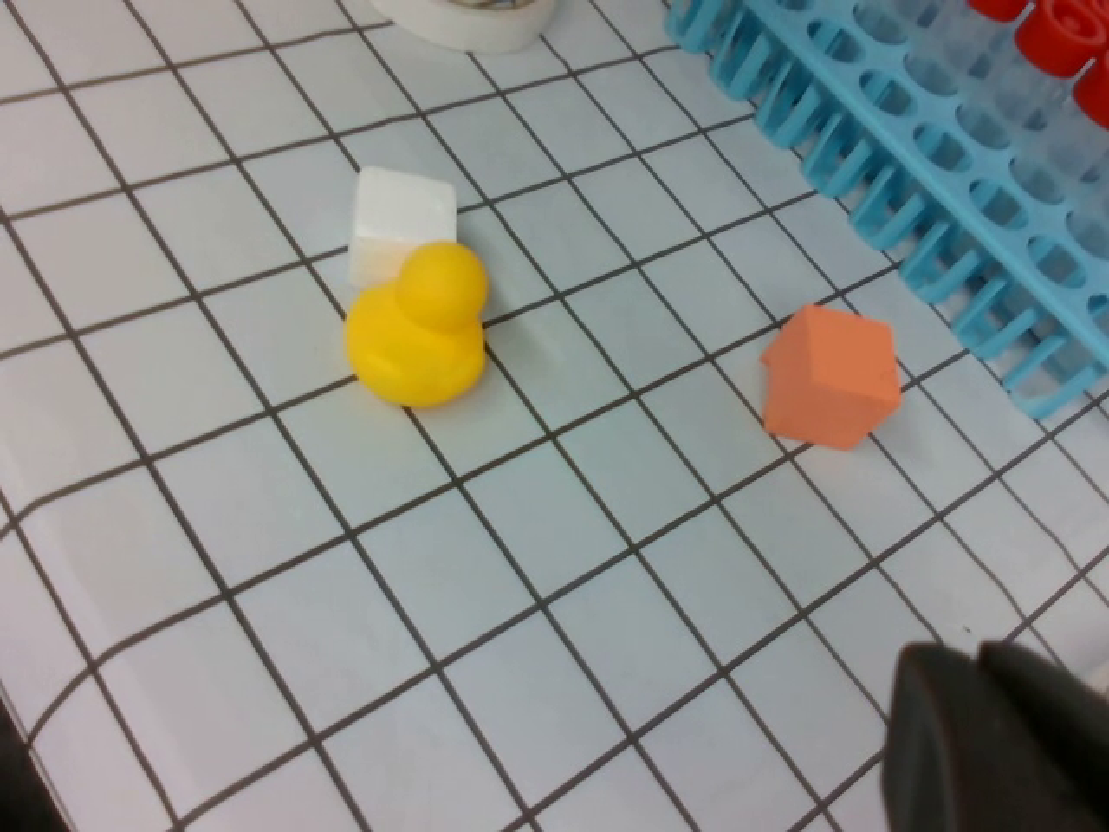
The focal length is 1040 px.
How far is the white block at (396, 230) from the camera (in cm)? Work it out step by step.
Physical span ≈ 3.4 cm
Opposite edges: (354, 225), (456, 237)
Span in pixels = sqrt((456 - 354)^2 + (237 - 225)^2) = 103 px
Distance = focal length * physical span / span in pixels = 1040 * 3.4 / 103 = 34.3 cm
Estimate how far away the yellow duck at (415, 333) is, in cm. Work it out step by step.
Physical span ≈ 5.1 cm
Opposite edges: (412, 404), (419, 247)
Span in pixels = sqrt((419 - 412)^2 + (404 - 247)^2) = 157 px
Distance = focal length * physical span / span in pixels = 1040 * 5.1 / 157 = 33.8 cm
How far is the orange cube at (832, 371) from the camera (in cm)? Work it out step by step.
Physical span ≈ 4.7 cm
Opposite edges: (815, 442), (847, 314)
Span in pixels = sqrt((847 - 815)^2 + (442 - 314)^2) = 132 px
Distance = focal length * physical span / span in pixels = 1040 * 4.7 / 132 = 37.0 cm
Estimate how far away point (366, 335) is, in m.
0.335
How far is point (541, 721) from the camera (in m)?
0.308
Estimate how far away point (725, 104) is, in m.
0.478
